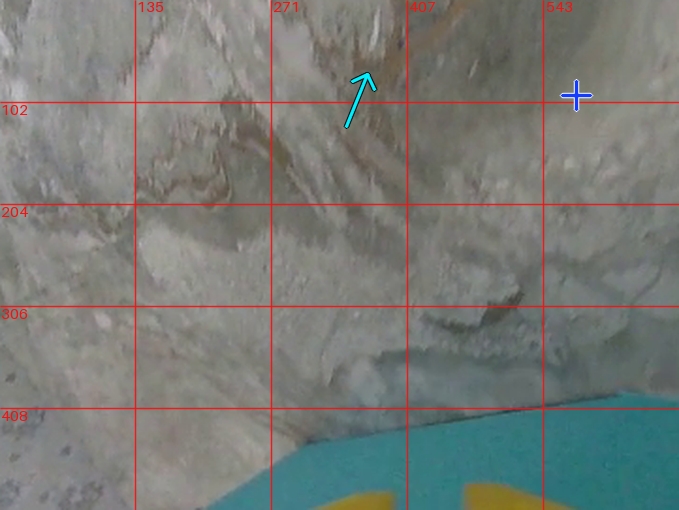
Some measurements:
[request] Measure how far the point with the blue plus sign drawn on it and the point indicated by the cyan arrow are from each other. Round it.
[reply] roughly 0.05 meters
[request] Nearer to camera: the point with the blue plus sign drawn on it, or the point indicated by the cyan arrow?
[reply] the point with the blue plus sign drawn on it
